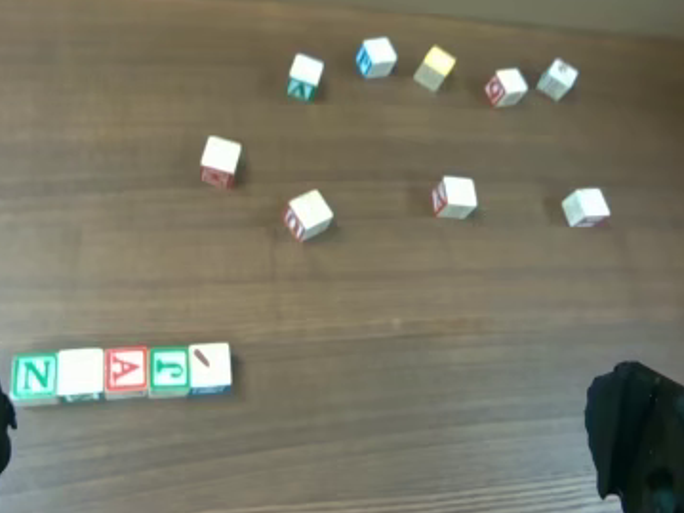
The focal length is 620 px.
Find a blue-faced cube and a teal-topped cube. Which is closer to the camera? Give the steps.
Blue-faced cube: pixel (309, 67), depth ≈ 61.5 cm
Teal-topped cube: pixel (33, 365), depth ≈ 42.4 cm
Depths: 42.4 < 61.5
Closer to the camera: teal-topped cube
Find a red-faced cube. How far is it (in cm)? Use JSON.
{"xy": [220, 161], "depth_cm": 53.9}
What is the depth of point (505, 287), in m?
0.580
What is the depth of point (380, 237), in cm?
57.4
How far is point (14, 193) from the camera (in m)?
0.511
